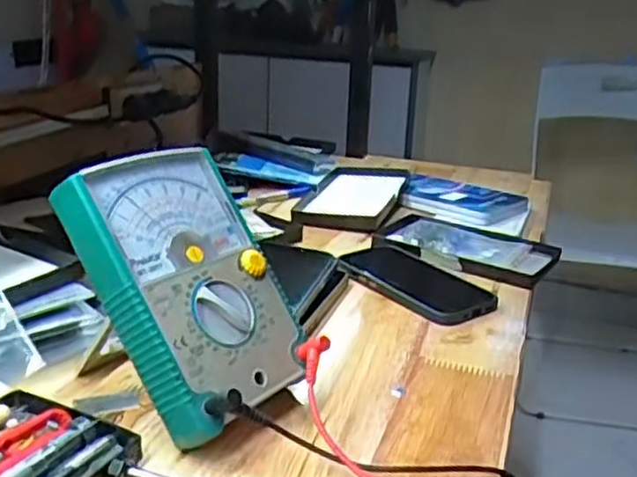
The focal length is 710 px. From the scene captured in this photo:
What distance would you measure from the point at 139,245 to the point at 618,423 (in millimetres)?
1623

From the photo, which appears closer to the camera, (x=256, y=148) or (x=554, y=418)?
(x=256, y=148)

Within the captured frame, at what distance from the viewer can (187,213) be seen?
17.89 inches

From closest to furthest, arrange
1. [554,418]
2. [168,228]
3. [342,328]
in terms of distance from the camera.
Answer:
[168,228], [342,328], [554,418]

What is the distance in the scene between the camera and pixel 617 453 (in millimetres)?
1637

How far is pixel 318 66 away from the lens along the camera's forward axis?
2681 millimetres

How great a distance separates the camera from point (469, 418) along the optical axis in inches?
17.61

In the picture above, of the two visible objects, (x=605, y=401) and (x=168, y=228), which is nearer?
(x=168, y=228)

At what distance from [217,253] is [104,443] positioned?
0.417 ft

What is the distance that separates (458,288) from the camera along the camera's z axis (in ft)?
2.035

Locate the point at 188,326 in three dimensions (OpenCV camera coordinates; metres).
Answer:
(-0.074, 0.050, 0.405)

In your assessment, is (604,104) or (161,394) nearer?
(161,394)

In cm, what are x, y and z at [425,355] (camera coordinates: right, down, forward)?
(7.9, 8.7, 52.4)

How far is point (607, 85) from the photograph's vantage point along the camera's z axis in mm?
1789

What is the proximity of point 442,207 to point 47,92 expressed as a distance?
519 millimetres

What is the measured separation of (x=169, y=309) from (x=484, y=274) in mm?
364

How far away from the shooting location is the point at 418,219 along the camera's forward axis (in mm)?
802

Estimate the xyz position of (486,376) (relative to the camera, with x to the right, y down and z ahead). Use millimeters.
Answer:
(119, 97, 495)

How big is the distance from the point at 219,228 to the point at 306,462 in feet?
0.521

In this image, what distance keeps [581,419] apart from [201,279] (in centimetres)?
156.6

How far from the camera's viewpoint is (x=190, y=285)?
16.61 inches

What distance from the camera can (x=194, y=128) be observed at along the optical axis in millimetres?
1135

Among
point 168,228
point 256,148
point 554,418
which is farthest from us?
point 554,418
